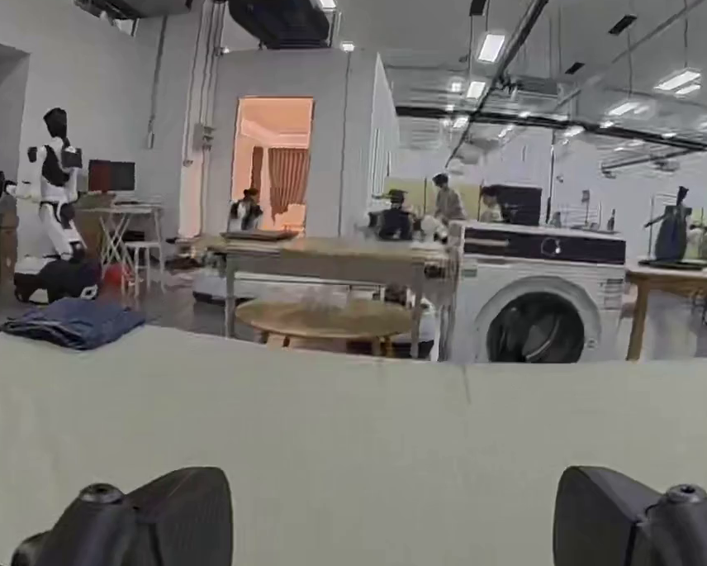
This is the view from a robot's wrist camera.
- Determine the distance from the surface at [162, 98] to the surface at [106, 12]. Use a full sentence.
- The surface at [162, 98] and the surface at [106, 12] sit about 4.9 feet from each other.
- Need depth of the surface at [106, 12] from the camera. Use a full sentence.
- Looking through the camera, the surface at [106, 12] is about 16.9 feet away.
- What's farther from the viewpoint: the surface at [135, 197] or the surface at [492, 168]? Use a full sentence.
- Between the surface at [135, 197] and the surface at [492, 168], the one lying at greater depth is the surface at [492, 168].
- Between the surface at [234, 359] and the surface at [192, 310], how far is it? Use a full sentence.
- The distance from the surface at [192, 310] to the surface at [234, 359] is 10.1 feet.
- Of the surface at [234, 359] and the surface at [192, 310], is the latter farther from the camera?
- yes
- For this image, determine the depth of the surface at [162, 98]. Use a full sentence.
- The picture puts the surface at [162, 98] at a depth of 19.1 feet.
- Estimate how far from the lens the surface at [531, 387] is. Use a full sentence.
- The camera sees the surface at [531, 387] at a depth of 2.8 feet.
